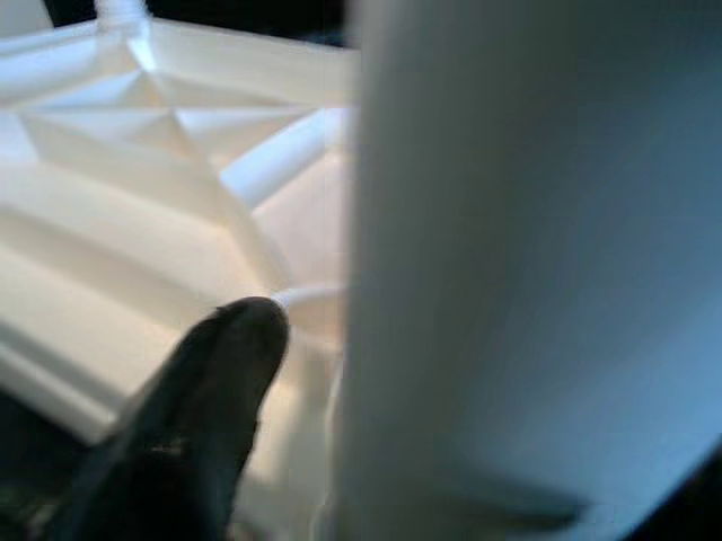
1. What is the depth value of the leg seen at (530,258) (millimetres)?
49mm.
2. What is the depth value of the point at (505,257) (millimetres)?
47mm.
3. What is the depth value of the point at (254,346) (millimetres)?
86mm.
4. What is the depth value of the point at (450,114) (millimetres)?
59mm.
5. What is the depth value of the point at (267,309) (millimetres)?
98mm.
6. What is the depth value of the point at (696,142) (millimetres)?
46mm.
